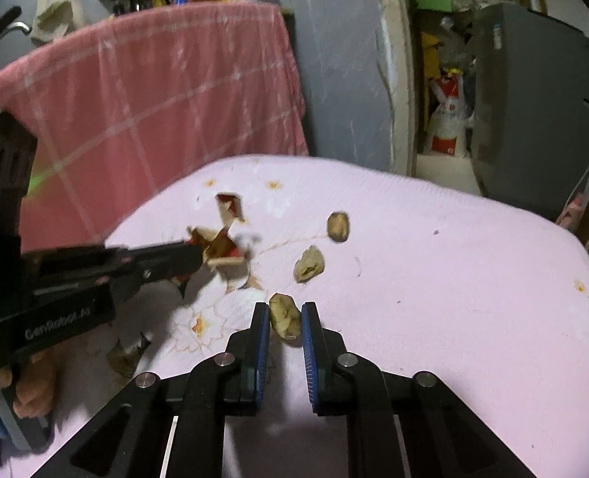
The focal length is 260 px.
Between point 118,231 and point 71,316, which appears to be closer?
point 71,316

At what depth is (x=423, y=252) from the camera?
152 millimetres

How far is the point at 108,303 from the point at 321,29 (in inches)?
25.02

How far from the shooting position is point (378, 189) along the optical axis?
0.705ft

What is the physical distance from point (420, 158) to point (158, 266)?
4.729ft

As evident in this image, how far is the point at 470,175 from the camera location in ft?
3.485

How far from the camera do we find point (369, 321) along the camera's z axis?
12.4 cm

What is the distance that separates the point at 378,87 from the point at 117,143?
0.531 metres

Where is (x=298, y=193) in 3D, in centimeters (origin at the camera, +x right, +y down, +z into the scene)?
(0.4, -3.9, 22.1)

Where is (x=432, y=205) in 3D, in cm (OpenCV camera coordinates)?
(11.2, -2.7, 18.7)

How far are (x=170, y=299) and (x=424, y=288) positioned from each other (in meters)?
0.156

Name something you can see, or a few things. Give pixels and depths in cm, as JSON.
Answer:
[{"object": "brown scrap", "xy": [127, 352], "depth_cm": 11.8}, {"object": "pink checked cloth", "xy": [150, 90], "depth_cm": 24.6}]

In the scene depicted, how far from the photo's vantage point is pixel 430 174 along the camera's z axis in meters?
1.132

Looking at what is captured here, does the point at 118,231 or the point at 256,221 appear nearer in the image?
the point at 256,221

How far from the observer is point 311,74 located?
1.762ft

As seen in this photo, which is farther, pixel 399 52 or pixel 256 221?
pixel 399 52

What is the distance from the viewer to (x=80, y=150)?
0.195 metres

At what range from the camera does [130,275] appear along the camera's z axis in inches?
4.19
